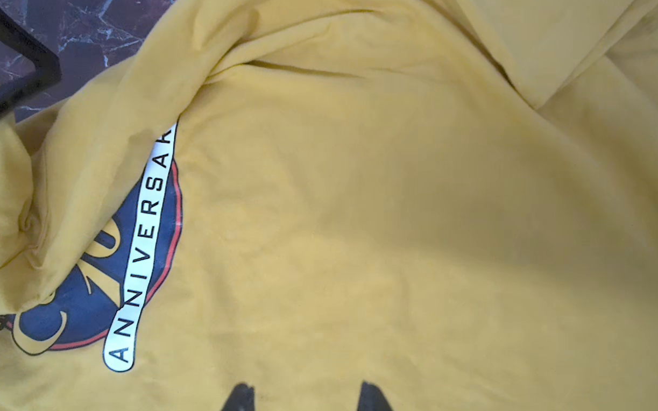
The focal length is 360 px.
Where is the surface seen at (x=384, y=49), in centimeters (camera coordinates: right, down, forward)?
(3.3, -9.0, 22.4)

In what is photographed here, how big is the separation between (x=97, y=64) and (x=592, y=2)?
31.6 cm

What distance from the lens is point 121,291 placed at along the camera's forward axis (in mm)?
224

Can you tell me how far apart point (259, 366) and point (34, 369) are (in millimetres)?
152

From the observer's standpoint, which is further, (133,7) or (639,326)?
(133,7)

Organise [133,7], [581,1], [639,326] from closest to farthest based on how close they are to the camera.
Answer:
1. [639,326]
2. [581,1]
3. [133,7]

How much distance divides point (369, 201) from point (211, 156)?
0.339 ft

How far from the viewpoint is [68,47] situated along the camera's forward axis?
0.252 m

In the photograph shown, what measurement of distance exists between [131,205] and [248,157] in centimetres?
8.4

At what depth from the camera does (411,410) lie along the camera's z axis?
19.9 centimetres

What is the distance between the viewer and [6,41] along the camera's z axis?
0.165 meters

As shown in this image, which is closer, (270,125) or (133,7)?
(270,125)

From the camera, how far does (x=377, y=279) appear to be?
208 millimetres

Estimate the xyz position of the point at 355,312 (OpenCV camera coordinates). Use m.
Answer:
(0.014, 0.056, 0.207)

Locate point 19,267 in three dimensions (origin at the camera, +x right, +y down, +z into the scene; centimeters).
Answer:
(-19.0, 3.5, 21.0)

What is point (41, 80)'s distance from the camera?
188mm

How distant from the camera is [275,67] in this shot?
23.1cm

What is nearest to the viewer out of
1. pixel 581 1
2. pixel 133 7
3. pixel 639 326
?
pixel 639 326

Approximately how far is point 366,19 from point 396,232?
0.412 feet

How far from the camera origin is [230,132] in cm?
22.9

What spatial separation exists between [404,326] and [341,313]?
0.035m

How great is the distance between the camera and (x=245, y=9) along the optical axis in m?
0.215

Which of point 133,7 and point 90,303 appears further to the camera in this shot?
point 133,7
